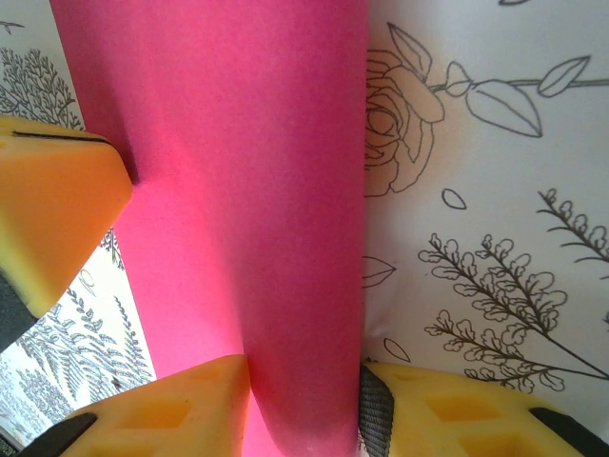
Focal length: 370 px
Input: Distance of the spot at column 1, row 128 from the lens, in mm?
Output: 88 millimetres
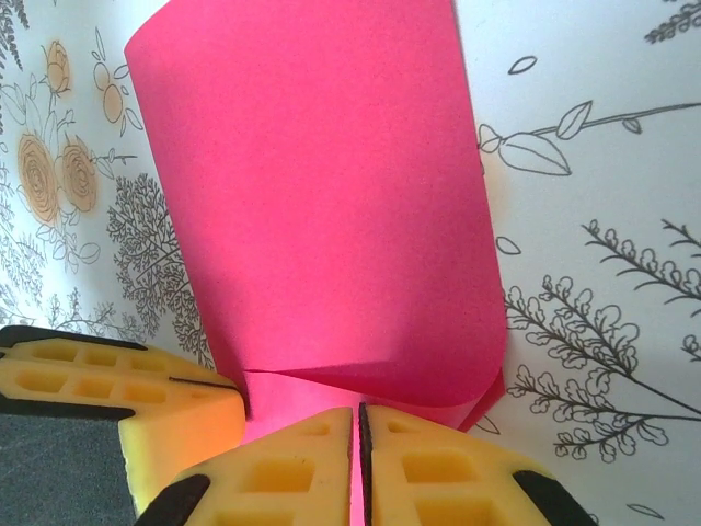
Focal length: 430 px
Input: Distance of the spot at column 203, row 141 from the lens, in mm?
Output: 117 millimetres
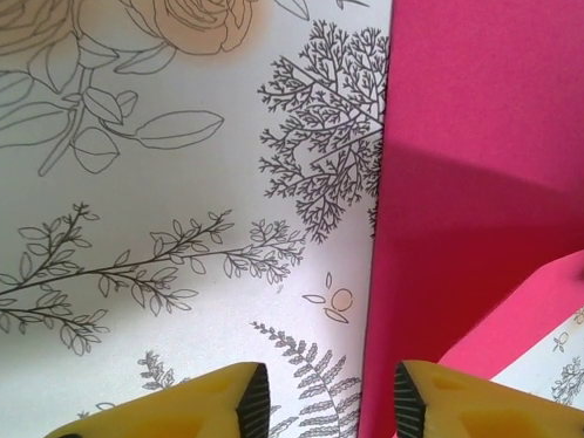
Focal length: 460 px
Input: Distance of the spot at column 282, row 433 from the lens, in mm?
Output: 139 millimetres
